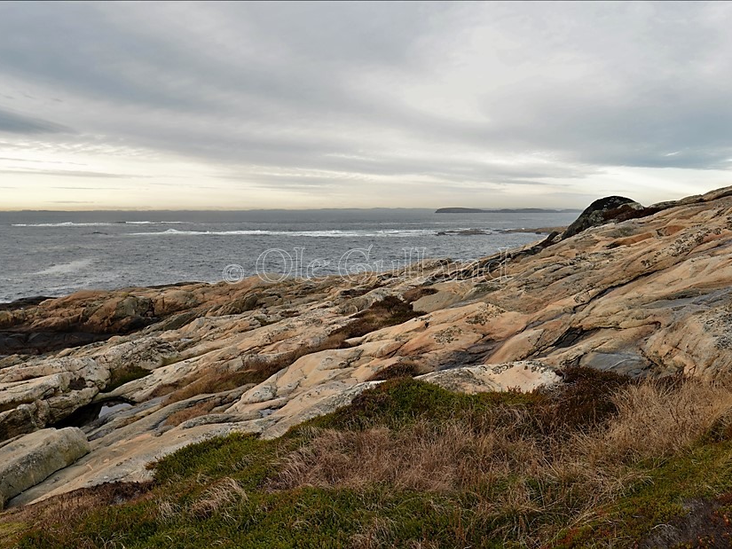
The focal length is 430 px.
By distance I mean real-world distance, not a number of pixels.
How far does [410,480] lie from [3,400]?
21292 millimetres

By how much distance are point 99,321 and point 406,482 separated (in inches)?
1887

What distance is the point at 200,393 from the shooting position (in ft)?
64.5

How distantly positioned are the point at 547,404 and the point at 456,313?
402 inches

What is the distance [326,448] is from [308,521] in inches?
95.6

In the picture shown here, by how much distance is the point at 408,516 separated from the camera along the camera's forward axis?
623 cm

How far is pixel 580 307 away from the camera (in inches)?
619

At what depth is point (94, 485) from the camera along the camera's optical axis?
1031 cm

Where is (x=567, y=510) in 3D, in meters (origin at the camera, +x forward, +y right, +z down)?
(6.05, 2.85, 3.35)

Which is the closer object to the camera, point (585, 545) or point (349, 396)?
point (585, 545)

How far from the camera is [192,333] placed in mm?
35134

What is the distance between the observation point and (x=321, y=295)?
4280cm

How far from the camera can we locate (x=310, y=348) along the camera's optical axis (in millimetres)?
22607

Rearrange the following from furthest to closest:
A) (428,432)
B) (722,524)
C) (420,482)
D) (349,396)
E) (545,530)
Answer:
(349,396) > (428,432) > (420,482) > (545,530) > (722,524)

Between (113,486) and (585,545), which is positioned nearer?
(585,545)

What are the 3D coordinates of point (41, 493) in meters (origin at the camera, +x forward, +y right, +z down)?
(11.80, -8.92, 6.03)

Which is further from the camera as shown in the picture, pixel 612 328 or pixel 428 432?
pixel 612 328

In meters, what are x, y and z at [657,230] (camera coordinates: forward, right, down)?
(24.62, 16.85, -2.55)

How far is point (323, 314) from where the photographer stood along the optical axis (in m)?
30.7

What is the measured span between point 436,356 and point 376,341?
4.50 metres

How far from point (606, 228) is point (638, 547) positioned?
2837 centimetres

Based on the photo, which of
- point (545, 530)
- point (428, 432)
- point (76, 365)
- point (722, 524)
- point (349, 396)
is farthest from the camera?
point (76, 365)

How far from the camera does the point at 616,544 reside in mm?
4761
